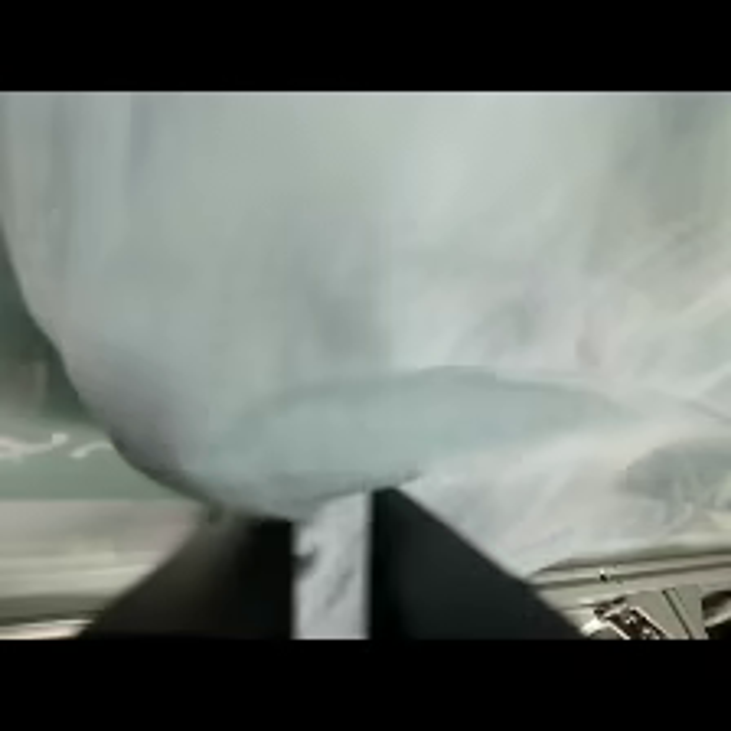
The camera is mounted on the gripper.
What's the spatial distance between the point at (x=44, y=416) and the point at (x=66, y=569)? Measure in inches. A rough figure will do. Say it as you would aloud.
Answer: three inches
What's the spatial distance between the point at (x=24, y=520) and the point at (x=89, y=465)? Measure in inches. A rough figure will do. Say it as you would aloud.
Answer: one inch
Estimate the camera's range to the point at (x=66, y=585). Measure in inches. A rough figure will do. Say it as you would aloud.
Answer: eight inches
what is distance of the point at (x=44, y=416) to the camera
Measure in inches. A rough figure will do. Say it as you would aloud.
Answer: five inches
